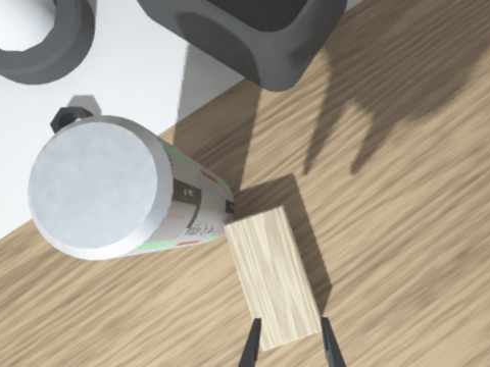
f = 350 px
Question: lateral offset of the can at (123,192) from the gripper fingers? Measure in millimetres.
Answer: 59 millimetres left

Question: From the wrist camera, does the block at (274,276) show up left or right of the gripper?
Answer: left

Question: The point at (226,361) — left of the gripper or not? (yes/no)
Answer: yes

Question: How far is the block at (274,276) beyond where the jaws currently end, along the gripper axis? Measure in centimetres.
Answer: 6.1 centimetres

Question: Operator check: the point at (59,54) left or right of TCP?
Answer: left

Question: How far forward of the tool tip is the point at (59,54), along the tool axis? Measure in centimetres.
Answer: 12.2 centimetres

